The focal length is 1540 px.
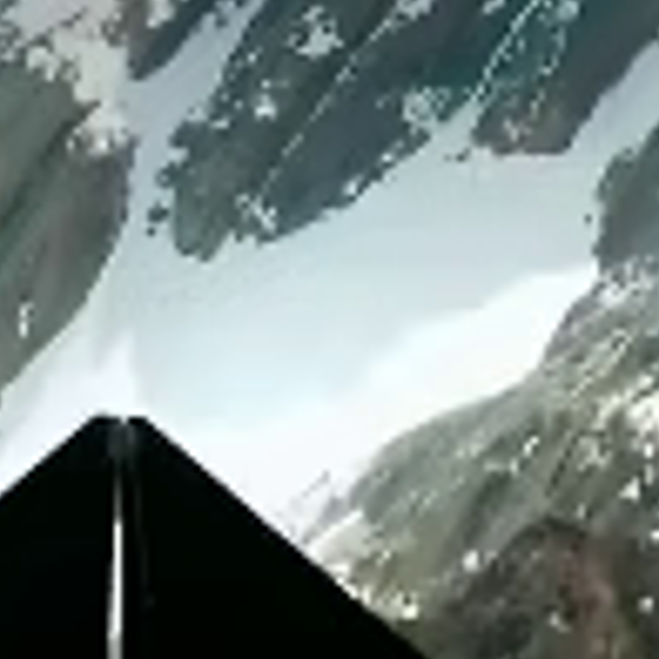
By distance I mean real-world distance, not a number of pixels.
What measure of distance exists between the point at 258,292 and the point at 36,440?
87mm

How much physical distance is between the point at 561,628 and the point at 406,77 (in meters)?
0.19

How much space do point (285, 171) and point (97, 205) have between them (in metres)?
0.07

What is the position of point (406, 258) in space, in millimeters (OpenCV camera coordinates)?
(24, -23, 499)

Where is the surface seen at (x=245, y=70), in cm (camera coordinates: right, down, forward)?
(-2.9, -8.9, 53.0)

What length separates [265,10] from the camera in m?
0.54

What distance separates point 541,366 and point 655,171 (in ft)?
0.24

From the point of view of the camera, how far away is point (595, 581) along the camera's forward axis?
45.8cm

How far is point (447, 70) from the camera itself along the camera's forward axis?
1.703 ft

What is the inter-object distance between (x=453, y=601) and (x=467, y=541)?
1.8cm

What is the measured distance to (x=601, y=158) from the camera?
0.50 m

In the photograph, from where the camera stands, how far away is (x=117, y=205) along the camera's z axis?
0.52 metres

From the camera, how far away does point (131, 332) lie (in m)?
0.50

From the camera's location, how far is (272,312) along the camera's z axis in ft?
1.64

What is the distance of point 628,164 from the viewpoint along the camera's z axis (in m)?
0.50

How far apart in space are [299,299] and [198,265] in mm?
36

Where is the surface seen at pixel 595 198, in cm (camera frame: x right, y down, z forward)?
(8.2, -4.1, 49.7)

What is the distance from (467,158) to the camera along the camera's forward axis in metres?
0.51
